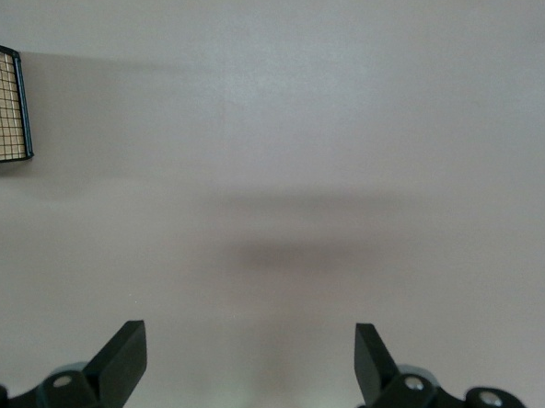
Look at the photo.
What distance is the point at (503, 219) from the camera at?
21.5 inches
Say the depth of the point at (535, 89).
19.8 inches
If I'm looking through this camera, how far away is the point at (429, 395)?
3.9 inches
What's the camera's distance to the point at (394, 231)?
21.9 inches
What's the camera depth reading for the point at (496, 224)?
21.6 inches
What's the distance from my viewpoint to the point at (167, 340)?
24.0 inches
